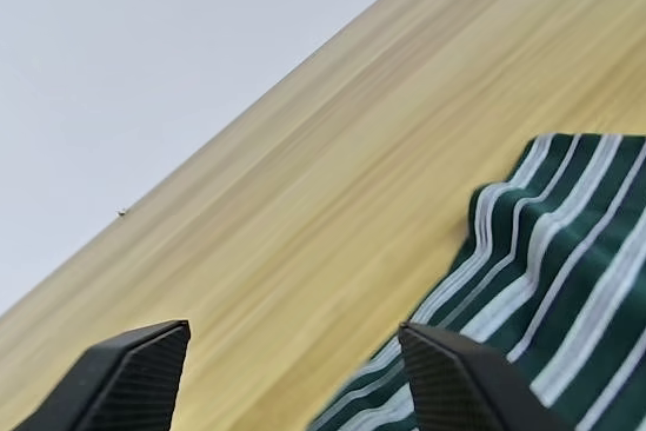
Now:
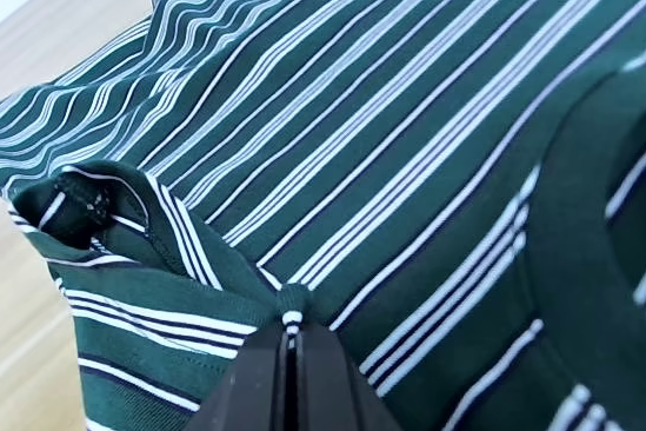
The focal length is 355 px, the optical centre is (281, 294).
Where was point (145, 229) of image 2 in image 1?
out of view
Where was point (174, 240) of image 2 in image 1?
out of view
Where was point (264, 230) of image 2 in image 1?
moved
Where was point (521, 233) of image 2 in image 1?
out of view
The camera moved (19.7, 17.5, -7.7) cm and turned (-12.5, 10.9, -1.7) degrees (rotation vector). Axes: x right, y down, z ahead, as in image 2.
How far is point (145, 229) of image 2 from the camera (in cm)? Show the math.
Match in image 1: out of view, so can't triangulate
Estimated depth ≈ 12.4 cm
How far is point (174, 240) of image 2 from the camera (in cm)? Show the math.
Match in image 1: out of view, so can't triangulate
Estimated depth ≈ 11.3 cm
